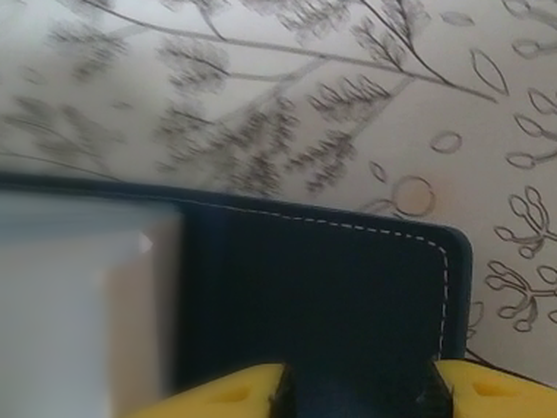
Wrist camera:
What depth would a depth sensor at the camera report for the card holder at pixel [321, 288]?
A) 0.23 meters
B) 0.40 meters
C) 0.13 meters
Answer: C)
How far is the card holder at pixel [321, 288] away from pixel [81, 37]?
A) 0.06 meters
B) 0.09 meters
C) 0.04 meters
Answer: B)
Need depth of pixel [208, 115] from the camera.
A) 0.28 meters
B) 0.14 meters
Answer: B)
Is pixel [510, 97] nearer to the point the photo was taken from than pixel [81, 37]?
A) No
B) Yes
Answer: B)
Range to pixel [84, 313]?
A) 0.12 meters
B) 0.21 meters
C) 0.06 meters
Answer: A)
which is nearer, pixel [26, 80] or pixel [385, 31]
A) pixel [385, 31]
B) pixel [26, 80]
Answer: A)
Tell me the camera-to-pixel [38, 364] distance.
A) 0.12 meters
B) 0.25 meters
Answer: A)
